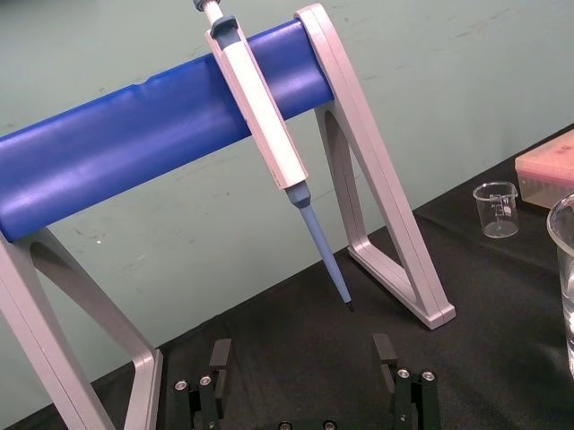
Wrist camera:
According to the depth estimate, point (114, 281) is 25.6 in from the camera.
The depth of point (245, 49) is 9.0 in.
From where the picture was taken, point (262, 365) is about 12.5 in away.
